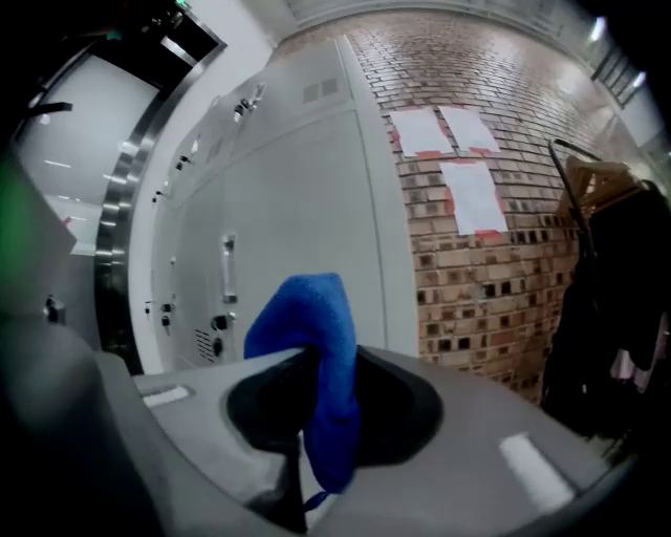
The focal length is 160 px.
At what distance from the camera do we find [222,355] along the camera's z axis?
0.229 m

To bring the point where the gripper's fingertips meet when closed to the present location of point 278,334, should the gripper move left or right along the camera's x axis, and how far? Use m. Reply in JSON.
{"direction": "left", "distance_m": 0.034}

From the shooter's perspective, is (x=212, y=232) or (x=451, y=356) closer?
(x=212, y=232)

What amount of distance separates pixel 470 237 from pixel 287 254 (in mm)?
605

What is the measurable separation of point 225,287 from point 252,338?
170 millimetres

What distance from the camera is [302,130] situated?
0.629 ft

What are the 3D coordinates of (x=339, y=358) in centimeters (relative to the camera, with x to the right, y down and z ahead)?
(0.1, 5.4, 8.7)

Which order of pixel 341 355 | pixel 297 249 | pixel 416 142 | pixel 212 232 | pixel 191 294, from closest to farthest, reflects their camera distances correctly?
pixel 341 355 < pixel 297 249 < pixel 212 232 < pixel 191 294 < pixel 416 142

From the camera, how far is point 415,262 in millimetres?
523

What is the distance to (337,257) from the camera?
6.52 inches

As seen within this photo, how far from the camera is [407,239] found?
0.143 m

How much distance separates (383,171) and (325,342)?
17.1cm

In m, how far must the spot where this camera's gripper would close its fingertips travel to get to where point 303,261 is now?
0.098

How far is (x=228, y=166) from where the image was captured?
247 millimetres

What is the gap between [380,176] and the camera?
153 mm

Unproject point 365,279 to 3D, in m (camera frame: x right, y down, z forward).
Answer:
(0.028, 0.012, 0.155)

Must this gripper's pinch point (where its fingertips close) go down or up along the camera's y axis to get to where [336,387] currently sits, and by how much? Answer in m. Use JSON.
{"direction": "down", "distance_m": 0.020}

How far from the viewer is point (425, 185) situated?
516mm

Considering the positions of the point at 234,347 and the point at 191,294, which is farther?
the point at 191,294

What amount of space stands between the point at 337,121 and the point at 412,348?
296 millimetres

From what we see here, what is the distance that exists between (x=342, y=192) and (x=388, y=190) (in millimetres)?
50

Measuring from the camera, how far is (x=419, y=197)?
52.3cm

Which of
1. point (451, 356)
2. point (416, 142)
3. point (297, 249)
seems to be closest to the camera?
point (297, 249)

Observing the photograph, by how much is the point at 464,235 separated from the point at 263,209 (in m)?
0.616

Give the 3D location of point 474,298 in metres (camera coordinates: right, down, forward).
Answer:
(0.478, 0.107, 0.444)

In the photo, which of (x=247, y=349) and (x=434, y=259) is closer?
(x=247, y=349)

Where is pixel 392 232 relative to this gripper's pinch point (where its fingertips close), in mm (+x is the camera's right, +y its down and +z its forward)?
(62, -88, 42)
